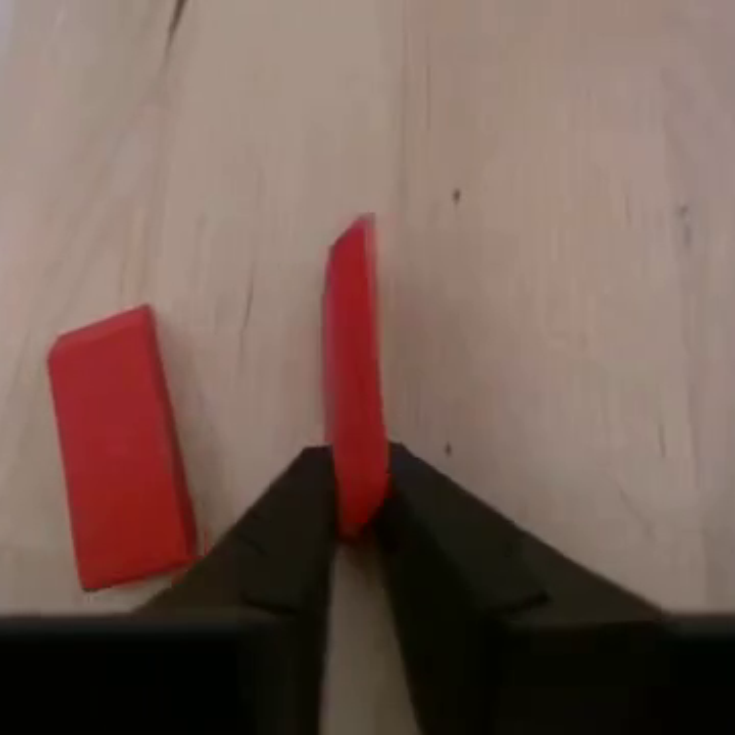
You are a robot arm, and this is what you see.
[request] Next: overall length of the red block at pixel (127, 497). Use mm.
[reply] About 42 mm
